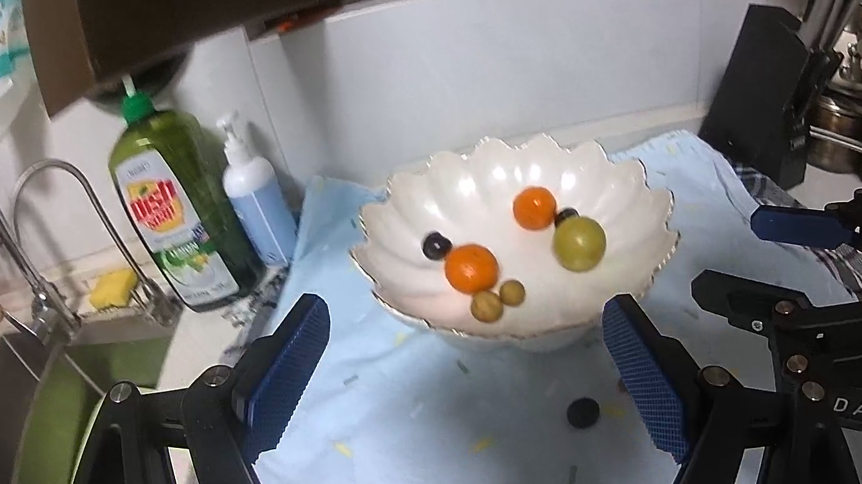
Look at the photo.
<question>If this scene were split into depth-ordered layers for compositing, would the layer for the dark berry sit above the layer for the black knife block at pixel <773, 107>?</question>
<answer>yes</answer>
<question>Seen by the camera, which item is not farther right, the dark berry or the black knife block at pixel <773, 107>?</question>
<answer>the dark berry</answer>
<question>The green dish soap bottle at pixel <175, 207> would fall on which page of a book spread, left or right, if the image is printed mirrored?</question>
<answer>right</answer>
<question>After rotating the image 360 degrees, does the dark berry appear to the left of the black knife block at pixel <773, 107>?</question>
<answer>yes</answer>
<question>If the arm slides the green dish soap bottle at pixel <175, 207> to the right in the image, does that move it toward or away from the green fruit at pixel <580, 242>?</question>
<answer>toward</answer>
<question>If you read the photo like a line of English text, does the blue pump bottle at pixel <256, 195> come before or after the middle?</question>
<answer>before</answer>
